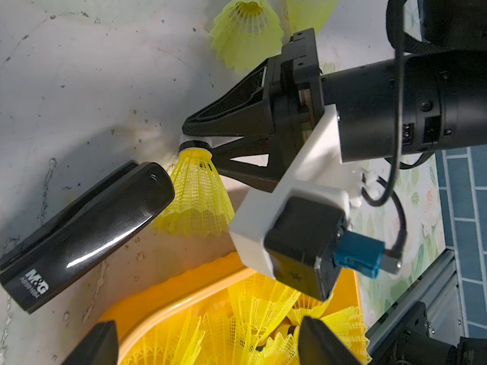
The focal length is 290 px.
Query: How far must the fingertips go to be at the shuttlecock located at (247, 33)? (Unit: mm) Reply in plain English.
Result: The gap is 240 millimeters.
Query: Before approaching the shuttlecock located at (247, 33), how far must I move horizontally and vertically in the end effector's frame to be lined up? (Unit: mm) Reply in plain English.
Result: It's 37 millimeters right and 62 millimeters up.
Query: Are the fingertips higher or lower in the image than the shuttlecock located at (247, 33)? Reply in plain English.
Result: In the image, the fingertips appear lower than the shuttlecock located at (247, 33).
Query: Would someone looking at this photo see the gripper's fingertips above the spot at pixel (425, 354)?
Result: Yes.
